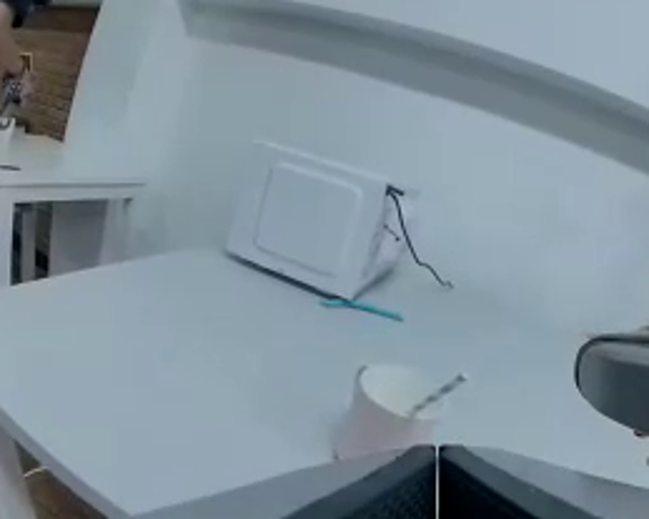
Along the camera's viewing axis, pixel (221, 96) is 57.8 in out.
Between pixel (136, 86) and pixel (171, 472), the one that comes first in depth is pixel (171, 472).
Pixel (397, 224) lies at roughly 31.3 in from the camera.
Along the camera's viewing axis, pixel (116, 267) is 25.0 in out.
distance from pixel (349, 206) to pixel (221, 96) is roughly 41.4 in
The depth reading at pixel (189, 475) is 11.4 in.
